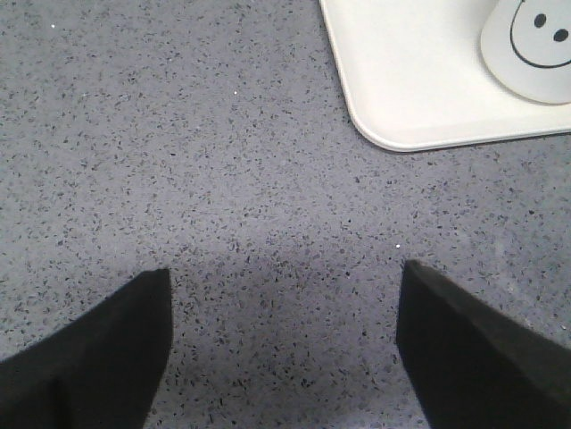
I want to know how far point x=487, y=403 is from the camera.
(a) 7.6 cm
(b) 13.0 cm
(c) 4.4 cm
(a) 7.6 cm

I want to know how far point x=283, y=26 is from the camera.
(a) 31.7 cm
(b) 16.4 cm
(a) 31.7 cm

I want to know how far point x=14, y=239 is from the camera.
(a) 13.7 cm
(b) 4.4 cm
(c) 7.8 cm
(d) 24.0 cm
(d) 24.0 cm

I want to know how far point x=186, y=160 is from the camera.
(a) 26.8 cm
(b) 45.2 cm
(a) 26.8 cm

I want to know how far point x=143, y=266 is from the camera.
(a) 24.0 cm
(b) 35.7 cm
(a) 24.0 cm

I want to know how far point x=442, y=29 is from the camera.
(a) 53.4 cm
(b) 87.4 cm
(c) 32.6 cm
(c) 32.6 cm

